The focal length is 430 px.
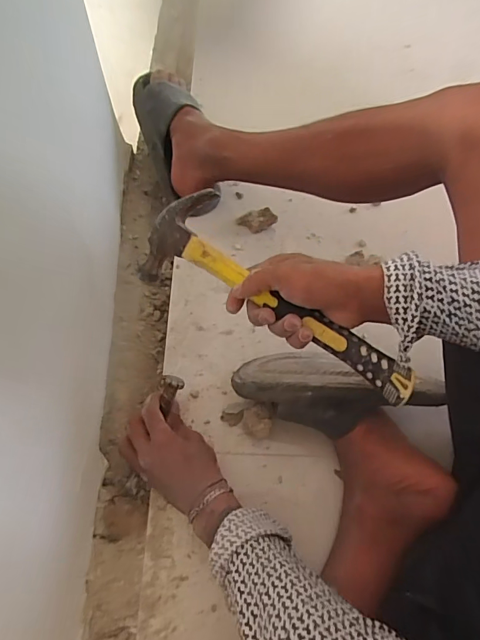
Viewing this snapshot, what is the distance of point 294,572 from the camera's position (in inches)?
14.79

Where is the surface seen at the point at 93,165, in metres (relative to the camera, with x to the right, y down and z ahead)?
(-0.263, -0.276, 0.767)

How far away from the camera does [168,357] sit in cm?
59.9

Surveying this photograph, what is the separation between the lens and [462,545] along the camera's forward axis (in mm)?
419

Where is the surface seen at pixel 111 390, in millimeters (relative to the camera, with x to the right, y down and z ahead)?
(-185, 101, 617)

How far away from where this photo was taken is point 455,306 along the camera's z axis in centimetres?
37.9

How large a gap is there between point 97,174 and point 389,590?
2.449 feet

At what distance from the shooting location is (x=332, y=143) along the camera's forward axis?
1.773 ft

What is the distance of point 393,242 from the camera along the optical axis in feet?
2.490

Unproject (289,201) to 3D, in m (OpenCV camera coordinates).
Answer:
(0.087, -0.208, 0.750)

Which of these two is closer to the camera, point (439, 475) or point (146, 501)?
point (439, 475)

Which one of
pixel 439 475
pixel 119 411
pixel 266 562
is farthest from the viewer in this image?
pixel 119 411

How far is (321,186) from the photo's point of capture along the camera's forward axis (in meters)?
0.591

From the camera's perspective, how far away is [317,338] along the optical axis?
0.428m

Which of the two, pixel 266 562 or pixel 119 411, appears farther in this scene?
pixel 119 411

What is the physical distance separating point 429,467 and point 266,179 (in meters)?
0.437

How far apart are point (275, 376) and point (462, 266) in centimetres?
23.0

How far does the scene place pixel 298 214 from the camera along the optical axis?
0.731 metres

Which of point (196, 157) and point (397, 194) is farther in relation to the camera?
point (196, 157)

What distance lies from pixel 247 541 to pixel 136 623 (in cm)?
18.1

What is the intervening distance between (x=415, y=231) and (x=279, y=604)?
614mm

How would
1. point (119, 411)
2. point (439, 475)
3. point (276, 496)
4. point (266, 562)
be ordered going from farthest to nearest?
point (119, 411)
point (276, 496)
point (439, 475)
point (266, 562)

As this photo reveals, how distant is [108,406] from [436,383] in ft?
1.428
